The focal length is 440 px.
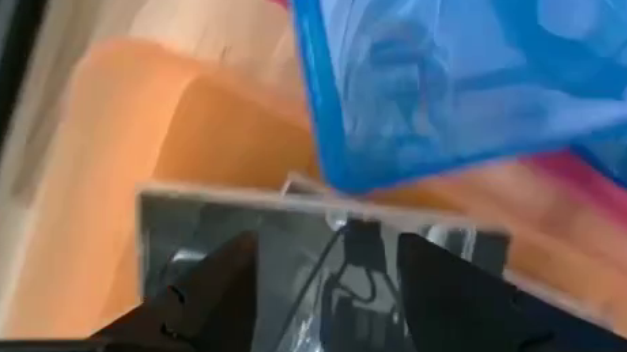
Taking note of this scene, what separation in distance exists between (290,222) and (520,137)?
111 mm

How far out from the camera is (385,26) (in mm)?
200

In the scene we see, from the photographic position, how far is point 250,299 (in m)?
0.093

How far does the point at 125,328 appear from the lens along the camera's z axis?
60 millimetres

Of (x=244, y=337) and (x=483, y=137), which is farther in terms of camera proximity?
(x=483, y=137)

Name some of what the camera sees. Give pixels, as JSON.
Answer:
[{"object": "silvery top case", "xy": [314, 246]}]

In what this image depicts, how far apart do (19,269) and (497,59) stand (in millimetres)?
284

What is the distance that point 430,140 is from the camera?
0.659ft

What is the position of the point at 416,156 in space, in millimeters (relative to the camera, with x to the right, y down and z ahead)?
(46, -9, 201)

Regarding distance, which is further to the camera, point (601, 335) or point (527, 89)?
point (527, 89)

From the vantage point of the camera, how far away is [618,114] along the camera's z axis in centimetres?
19.5

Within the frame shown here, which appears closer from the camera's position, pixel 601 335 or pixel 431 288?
pixel 601 335

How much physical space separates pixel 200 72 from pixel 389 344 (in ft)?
0.561

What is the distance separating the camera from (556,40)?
0.194 m

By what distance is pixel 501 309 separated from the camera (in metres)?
0.070

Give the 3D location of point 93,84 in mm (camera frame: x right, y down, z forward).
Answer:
(-122, -50, 236)

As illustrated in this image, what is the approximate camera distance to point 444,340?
0.083 meters

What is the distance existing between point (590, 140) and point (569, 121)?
14 mm
